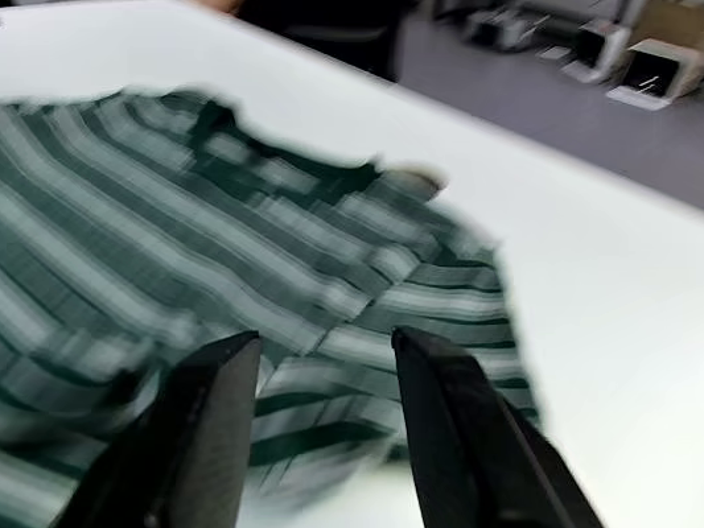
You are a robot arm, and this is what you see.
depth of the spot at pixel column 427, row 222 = 28 centimeters
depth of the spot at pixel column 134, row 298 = 21 centimeters
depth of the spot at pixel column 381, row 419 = 17 centimeters
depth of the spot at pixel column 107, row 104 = 37 centimeters
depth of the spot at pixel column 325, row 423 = 16 centimeters
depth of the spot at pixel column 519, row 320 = 22 centimeters
